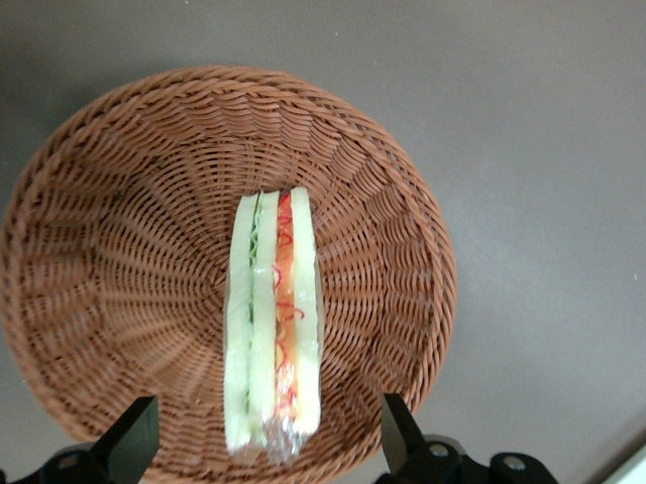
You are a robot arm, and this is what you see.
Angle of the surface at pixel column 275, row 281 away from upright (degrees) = 49
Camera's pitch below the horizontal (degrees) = 78
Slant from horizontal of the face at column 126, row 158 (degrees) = 62
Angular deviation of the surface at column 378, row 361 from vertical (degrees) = 28
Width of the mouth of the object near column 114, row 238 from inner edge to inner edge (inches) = 10.4
